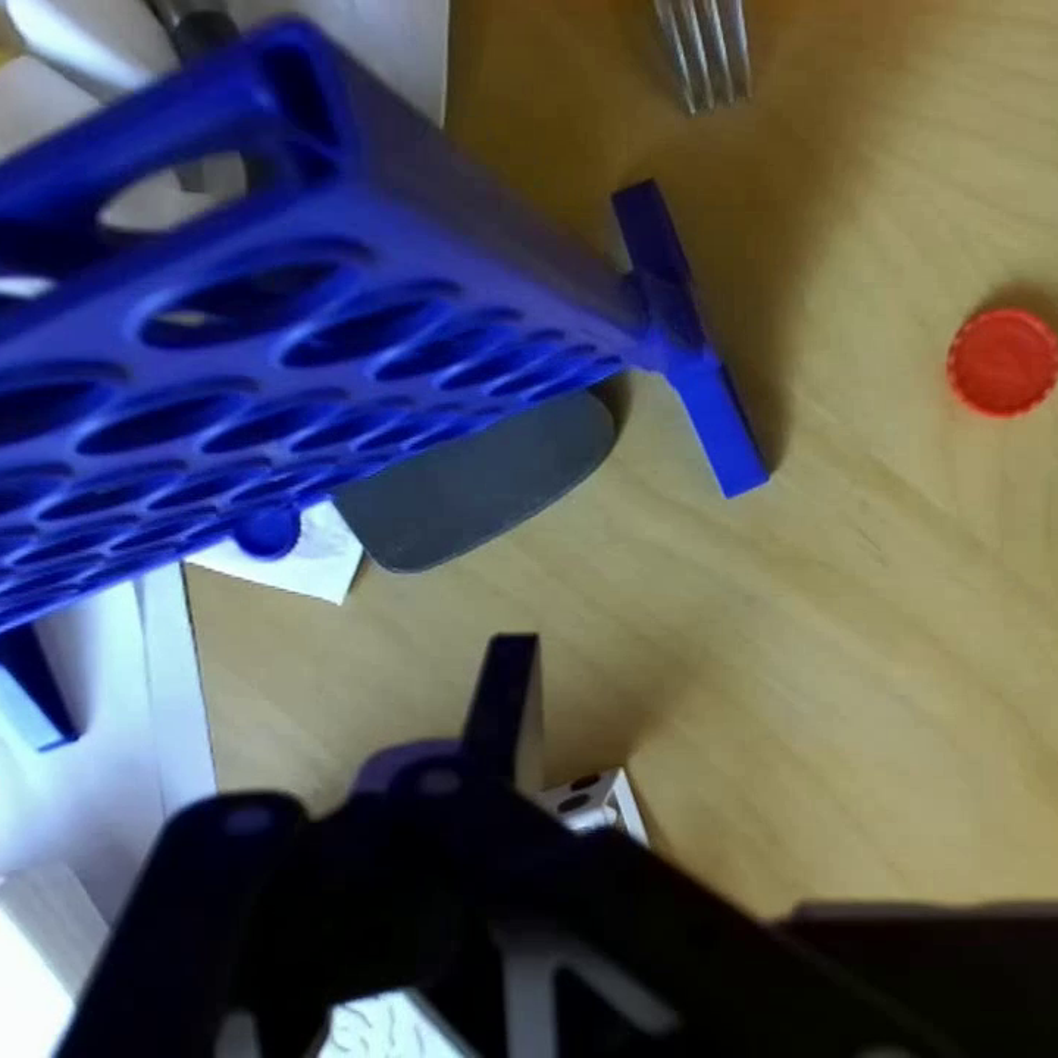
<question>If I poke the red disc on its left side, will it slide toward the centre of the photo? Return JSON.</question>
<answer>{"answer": "no"}</answer>
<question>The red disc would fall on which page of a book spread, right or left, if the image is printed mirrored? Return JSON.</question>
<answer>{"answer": "left"}</answer>
